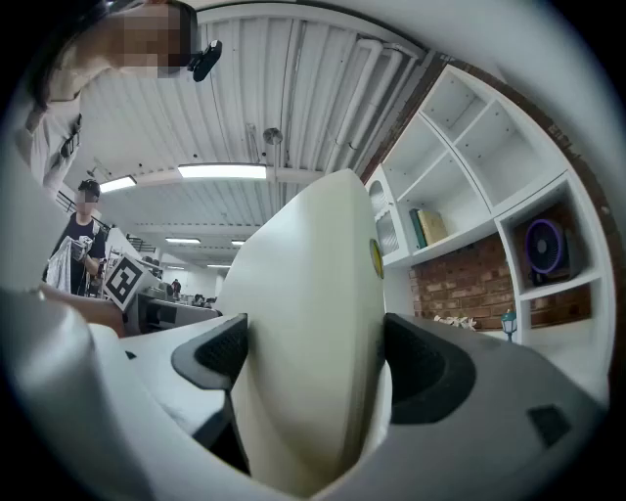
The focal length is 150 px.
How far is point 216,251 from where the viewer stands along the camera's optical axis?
14.965 ft

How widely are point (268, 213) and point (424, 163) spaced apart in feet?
10.564

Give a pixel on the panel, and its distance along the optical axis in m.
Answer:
[314, 314], 0.084 m

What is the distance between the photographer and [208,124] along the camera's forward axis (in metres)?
1.279

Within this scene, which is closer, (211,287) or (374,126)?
(374,126)

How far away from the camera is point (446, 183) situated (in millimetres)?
587

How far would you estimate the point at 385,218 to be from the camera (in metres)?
0.885

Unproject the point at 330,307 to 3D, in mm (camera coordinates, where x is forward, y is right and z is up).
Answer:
(80, 9, -36)

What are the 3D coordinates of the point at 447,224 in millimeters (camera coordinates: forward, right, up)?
(663, 743, 117)

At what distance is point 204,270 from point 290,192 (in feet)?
13.353

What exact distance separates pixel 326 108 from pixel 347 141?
0.463 meters

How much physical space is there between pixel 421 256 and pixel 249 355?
0.865 metres

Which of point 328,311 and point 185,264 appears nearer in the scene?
point 328,311

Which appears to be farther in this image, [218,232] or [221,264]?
[221,264]

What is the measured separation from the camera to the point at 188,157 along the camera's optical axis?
162.3cm

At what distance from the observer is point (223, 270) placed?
4.496m

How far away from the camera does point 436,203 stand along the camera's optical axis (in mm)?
726

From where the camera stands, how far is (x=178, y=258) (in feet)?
13.403
